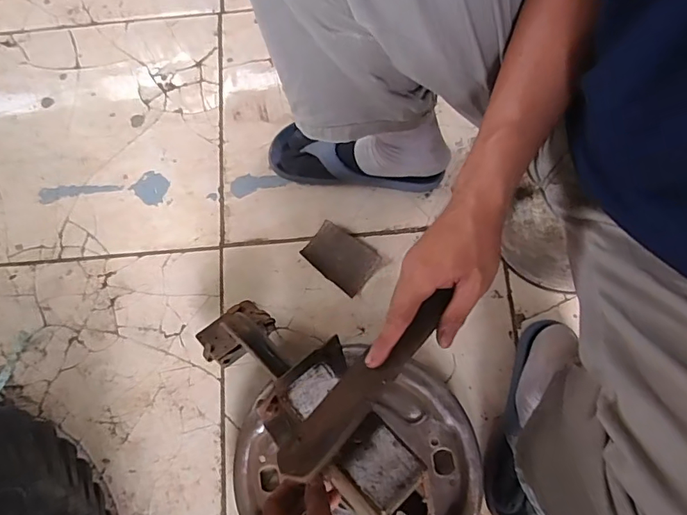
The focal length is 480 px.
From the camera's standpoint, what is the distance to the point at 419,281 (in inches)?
15.56

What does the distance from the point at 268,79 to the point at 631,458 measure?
27.92 inches

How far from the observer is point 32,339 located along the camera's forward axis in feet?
2.270

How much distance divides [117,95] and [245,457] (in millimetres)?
590

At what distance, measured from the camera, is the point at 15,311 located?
0.704 metres

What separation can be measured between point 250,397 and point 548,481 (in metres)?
0.388

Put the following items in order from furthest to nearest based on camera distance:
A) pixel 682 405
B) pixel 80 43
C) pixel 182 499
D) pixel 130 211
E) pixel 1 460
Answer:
pixel 80 43 → pixel 130 211 → pixel 182 499 → pixel 1 460 → pixel 682 405

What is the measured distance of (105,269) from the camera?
71.2 cm

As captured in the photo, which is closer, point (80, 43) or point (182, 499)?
point (182, 499)

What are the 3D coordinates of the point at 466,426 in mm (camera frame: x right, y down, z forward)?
(151, 208, 590)

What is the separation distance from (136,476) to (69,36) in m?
0.713

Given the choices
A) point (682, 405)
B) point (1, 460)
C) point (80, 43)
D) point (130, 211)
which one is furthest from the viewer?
point (80, 43)

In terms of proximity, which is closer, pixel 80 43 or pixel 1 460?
pixel 1 460

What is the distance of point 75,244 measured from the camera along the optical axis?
0.723 meters

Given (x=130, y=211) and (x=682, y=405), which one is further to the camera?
(x=130, y=211)

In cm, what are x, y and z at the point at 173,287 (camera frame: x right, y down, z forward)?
(-24.7, 4.3, 69.8)

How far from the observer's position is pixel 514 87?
1.274ft

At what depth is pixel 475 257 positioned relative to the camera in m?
0.394

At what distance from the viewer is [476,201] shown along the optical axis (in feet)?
1.299

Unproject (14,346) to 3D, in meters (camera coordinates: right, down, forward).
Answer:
(-0.474, 0.129, 0.691)

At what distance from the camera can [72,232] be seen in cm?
72.6

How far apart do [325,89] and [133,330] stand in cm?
43.9

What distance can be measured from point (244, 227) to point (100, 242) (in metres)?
0.216
